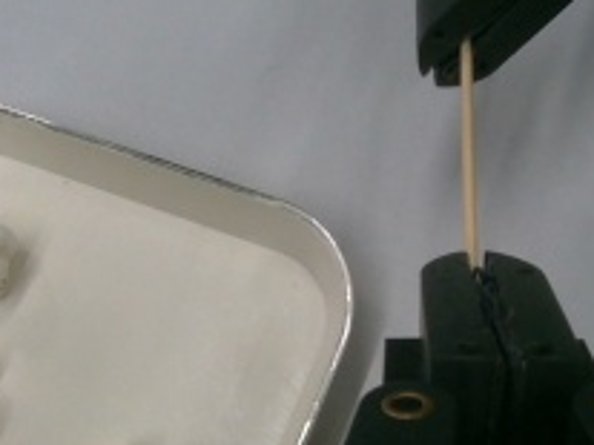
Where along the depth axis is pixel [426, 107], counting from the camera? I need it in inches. Maybe 7.4 inches.
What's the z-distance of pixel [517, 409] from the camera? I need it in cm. Maybe 7.3 centimeters.
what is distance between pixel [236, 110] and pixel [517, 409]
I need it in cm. About 14.7 centimeters, straight-line.
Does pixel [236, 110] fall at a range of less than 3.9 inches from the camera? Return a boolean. false
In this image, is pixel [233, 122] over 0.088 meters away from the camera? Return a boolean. true
